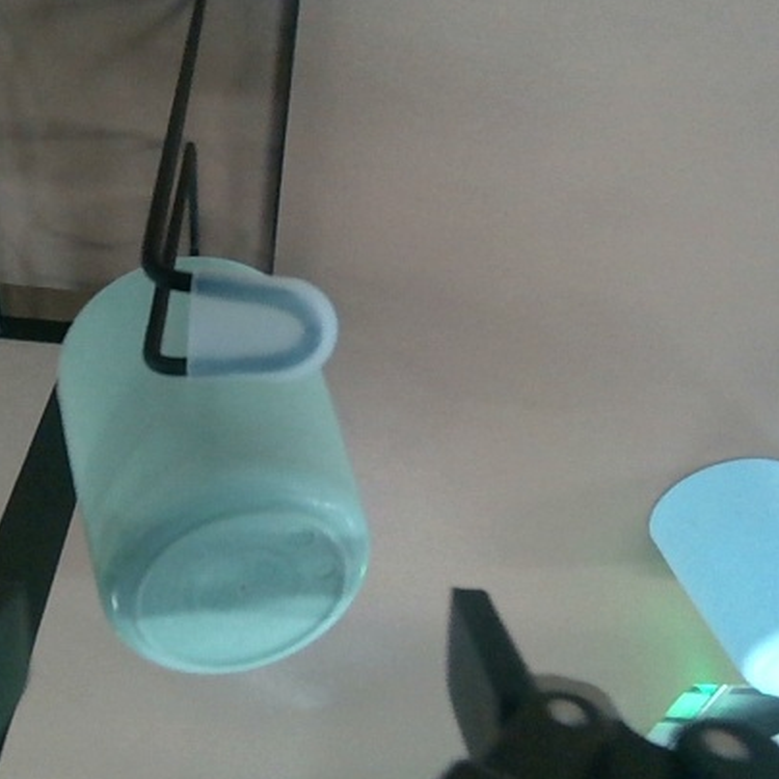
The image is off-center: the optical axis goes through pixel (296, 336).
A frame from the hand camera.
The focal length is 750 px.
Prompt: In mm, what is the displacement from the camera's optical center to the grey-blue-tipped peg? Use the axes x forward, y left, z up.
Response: 121, 9, 2

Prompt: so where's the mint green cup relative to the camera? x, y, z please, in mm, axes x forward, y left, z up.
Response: 145, 15, -28

